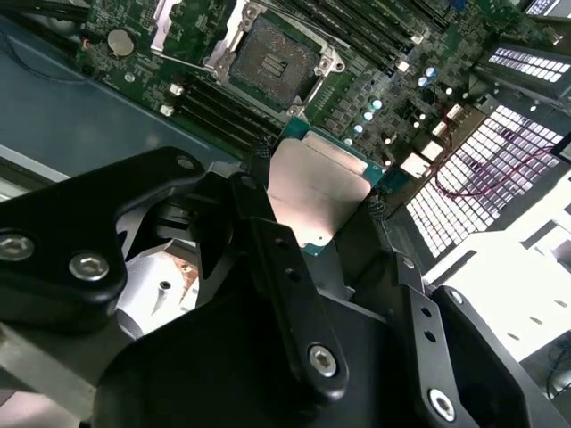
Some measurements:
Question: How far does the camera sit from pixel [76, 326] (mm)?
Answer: Depth: 60 mm.

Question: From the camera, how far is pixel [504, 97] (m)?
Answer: Around 0.274 m.

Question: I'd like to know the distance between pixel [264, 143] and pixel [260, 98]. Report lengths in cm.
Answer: About 18.1 cm apart.

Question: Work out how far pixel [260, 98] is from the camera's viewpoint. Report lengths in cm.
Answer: 30.9 cm, roughly.

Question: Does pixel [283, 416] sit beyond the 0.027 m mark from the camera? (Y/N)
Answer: Y.

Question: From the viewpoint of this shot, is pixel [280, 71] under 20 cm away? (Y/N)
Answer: N.

